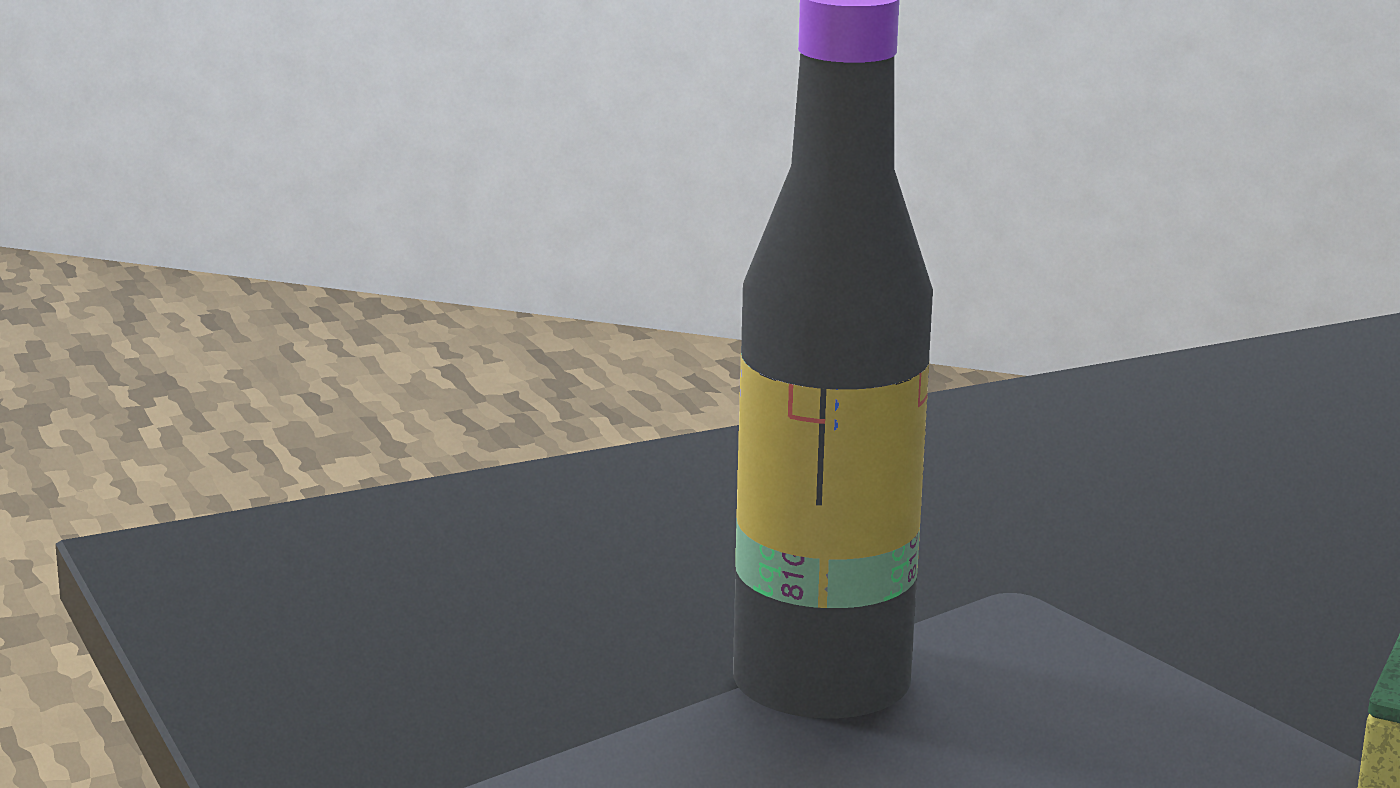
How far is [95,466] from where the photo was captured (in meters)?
3.07

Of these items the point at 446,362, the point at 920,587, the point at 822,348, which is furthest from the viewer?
the point at 446,362

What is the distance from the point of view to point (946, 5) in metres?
3.27

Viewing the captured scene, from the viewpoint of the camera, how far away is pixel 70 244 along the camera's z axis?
3.83m

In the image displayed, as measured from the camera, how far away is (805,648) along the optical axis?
78.2cm

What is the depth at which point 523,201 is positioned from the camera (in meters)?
3.56

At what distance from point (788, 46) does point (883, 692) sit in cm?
263.0

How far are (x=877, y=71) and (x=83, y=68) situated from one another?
3170mm

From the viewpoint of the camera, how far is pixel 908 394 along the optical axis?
75.8 centimetres

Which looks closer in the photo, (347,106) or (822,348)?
(822,348)

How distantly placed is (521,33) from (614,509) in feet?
8.52

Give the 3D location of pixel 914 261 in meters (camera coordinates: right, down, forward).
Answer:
(0.066, -0.041, 0.752)

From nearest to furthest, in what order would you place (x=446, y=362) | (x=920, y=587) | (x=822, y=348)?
(x=822, y=348) < (x=920, y=587) < (x=446, y=362)

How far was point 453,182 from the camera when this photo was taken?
3.59 m

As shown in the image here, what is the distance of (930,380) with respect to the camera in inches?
133.82

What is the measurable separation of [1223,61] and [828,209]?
2.56 metres

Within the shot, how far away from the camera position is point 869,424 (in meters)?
0.75

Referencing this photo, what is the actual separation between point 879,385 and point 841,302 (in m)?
0.03

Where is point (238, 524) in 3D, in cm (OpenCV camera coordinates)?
(-17.6, 5.0, 92.8)

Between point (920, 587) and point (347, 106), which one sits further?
point (347, 106)

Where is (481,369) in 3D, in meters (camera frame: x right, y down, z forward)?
(-0.306, -0.034, 3.408)

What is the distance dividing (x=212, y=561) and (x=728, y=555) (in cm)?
19.1

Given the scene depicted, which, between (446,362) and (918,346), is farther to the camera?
(446,362)
